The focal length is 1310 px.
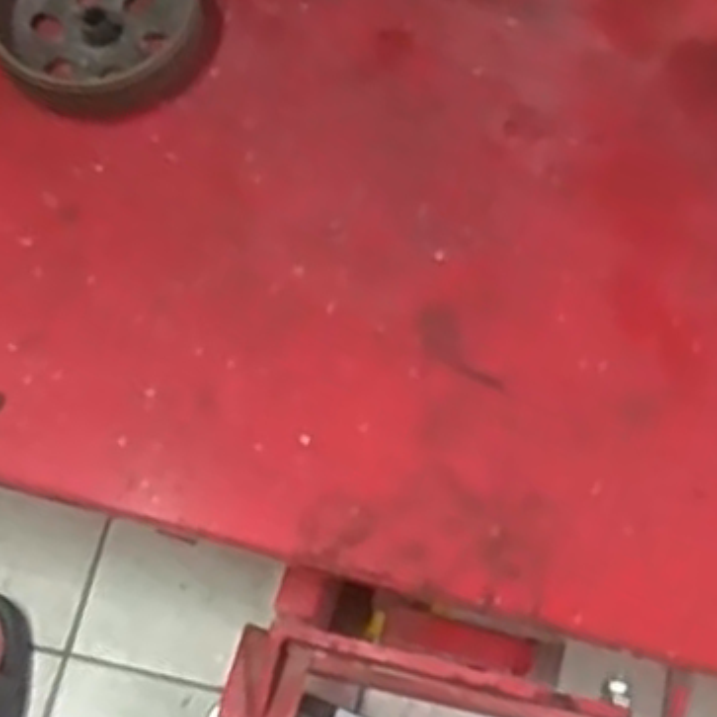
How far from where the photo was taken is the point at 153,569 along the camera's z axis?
35.81 inches

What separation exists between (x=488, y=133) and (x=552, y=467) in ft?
0.798

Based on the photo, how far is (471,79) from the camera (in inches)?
35.33

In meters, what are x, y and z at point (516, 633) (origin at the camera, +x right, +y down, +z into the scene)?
(0.103, 0.180, 0.845)

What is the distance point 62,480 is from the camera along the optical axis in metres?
0.756

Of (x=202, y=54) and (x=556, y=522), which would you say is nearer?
(x=556, y=522)

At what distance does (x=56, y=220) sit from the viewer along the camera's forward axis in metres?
0.853

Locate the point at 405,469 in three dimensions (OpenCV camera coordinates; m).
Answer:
(0.027, 0.064, 0.750)

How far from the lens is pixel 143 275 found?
2.713 feet

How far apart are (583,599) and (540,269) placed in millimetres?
214

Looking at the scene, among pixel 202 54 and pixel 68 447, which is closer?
pixel 68 447

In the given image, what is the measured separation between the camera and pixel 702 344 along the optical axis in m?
0.788

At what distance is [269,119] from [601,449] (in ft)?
1.017

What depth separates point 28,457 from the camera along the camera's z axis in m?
0.762

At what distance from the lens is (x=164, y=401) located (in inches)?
30.51

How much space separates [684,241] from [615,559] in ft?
0.711

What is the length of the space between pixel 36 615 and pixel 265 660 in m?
0.226

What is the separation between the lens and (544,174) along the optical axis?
85.7 cm

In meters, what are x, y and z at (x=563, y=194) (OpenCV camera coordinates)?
(0.131, -0.104, 0.848)

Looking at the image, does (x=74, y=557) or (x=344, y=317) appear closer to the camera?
(x=344, y=317)

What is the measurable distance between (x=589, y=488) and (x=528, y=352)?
94 millimetres
